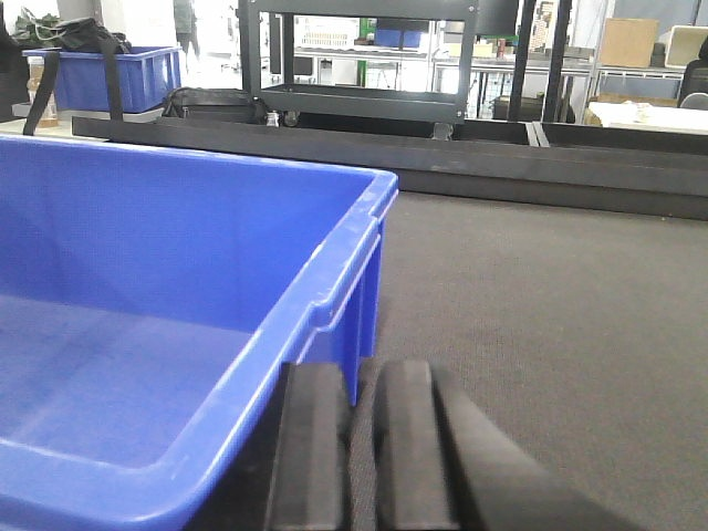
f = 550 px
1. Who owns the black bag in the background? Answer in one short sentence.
The photo doesn't show who owns the bag, so I can't tell.
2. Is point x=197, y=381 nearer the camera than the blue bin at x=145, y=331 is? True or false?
True
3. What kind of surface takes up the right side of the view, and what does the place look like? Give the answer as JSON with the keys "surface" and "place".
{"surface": "a flat, dark grey-brown surface", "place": "an indoor workspace, such as a lab or workshop, with shelves and tables in the background"}
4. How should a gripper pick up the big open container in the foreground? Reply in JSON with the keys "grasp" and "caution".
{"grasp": "Close the fingers over the rim of one side wall, with one finger inside and one outside.", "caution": "Lift slowly and keep it level, as holding one side may make it tip."}
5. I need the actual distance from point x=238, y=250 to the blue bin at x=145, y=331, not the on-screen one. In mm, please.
122
